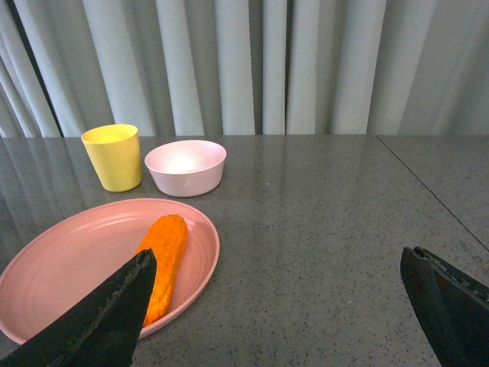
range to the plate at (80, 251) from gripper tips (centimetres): 30.3
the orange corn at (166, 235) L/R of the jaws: left
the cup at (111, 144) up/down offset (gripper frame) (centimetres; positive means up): -8.3
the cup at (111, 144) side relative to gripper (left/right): left
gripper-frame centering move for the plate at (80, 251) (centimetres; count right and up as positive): [-18.9, -15.8]
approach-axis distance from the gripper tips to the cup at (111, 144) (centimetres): 30.0
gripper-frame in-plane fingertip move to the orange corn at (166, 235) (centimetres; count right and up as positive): [-8.7, -12.5]
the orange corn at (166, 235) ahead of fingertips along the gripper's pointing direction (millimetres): 165
